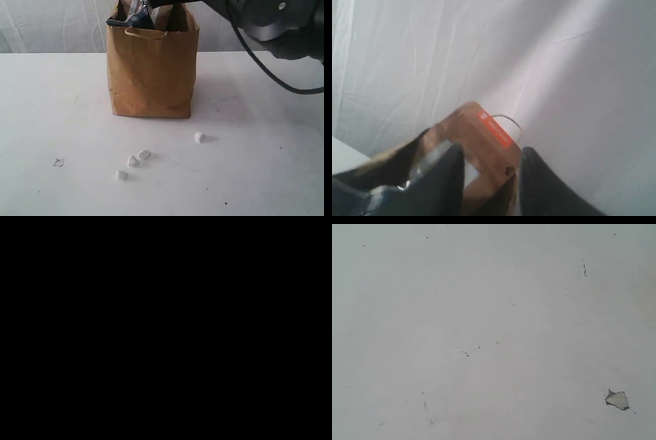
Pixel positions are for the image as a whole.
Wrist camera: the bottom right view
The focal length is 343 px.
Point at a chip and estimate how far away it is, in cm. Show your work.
Location: (617, 399)
Edge pixels: (606, 395), (627, 402)
Size in the image = sqrt((627 - 606)^2 + (402 - 395)^2) = 22 px
Real size: about 1.8 cm
Distance = focal length * real size / size in the image = 343 * 1.8 / 22 = 28.1 cm
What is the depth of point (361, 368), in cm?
28.0
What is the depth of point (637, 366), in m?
0.33
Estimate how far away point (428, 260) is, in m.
0.40
